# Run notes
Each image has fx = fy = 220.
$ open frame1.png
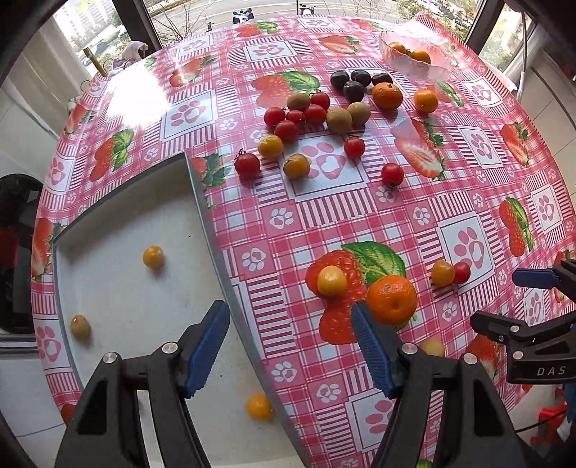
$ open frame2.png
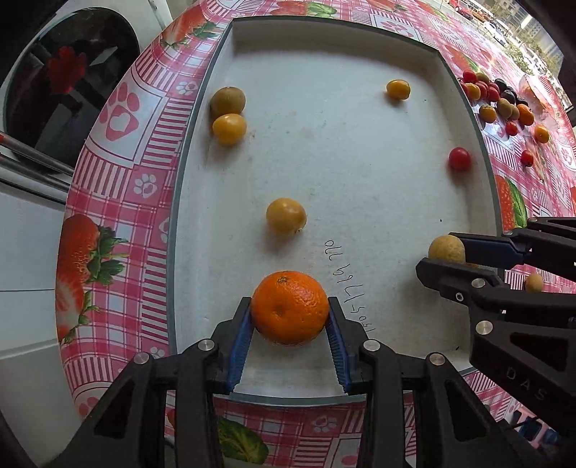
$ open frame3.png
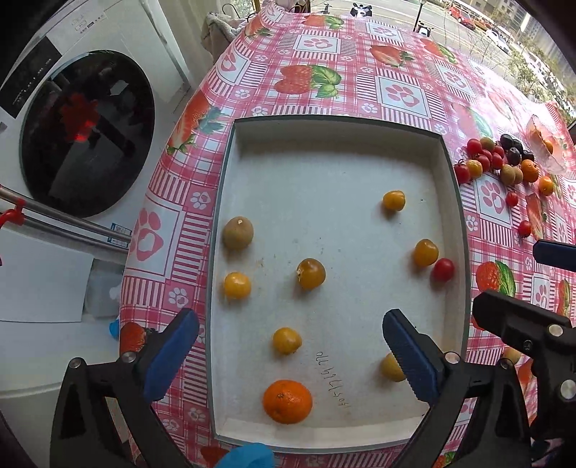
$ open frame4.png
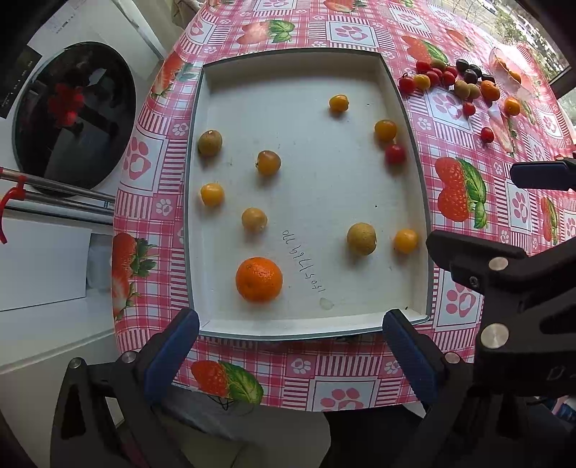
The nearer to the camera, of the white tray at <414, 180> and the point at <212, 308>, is the white tray at <414, 180>.
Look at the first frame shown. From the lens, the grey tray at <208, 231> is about 6.8 inches away.
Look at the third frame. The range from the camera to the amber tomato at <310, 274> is 6.5 inches.
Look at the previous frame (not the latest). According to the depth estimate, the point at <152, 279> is 6.9 inches from the camera.
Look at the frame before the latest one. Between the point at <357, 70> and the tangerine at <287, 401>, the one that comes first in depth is the tangerine at <287, 401>.
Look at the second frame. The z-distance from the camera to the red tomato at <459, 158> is 5.0 inches.
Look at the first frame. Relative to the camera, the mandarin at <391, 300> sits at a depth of 5.5 inches.
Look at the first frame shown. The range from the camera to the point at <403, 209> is 7.4 inches.
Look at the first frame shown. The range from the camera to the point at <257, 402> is 5.4 inches.
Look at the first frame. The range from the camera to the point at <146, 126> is 8.8 inches.
